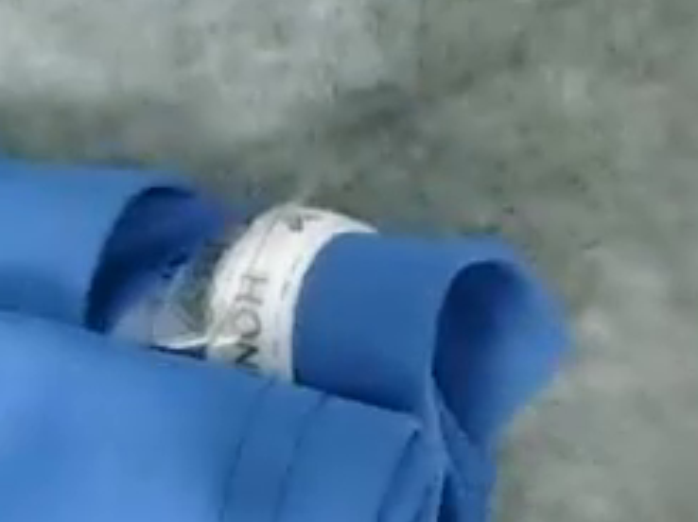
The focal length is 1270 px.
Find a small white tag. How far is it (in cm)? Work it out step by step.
Position in the image: (256, 285)
Edges: (232, 363), (314, 207)
Span in the image = √((314 − 232)² + (363 − 207)²) = 176 px
Actual span ≈ 2.1 cm
Distance = focal length × actual span ÷ span in the image = 1270 × 2.1 ÷ 176 = 15.2 cm
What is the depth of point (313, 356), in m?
0.148
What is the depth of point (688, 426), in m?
0.181
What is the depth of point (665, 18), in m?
0.164
